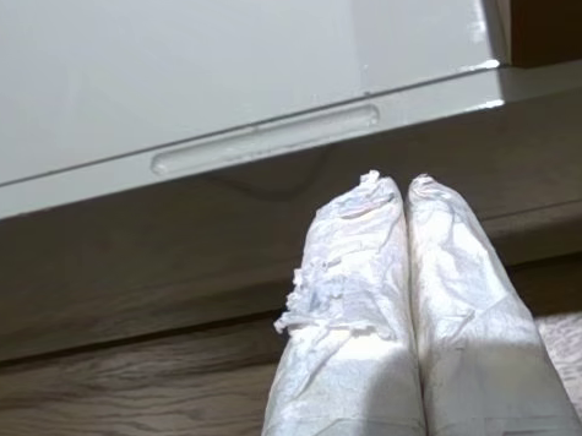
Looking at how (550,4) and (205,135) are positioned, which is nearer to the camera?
(550,4)

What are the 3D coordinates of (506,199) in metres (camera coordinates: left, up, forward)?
(-0.150, 0.013, 0.540)

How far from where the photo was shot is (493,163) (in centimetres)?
45.6

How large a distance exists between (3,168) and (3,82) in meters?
0.049

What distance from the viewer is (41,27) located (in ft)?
1.461

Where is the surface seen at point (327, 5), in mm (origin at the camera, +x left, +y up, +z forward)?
(-19, 106, 398)

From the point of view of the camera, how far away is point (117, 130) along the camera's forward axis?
0.419 m

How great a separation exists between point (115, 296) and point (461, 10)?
0.419 meters

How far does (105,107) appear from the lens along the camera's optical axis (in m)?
0.424

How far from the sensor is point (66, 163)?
0.424m

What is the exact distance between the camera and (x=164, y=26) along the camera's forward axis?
0.423 metres

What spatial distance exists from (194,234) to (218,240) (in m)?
0.028

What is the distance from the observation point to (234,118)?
0.402m

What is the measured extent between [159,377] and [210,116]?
0.668m

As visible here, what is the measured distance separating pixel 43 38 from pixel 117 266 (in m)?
0.186

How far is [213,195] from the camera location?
442 mm

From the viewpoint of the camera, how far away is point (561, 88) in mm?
359

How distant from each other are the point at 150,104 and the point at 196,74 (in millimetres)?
29

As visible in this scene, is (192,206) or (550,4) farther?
(192,206)

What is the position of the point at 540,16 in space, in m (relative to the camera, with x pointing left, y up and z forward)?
(-0.100, 0.080, 0.312)
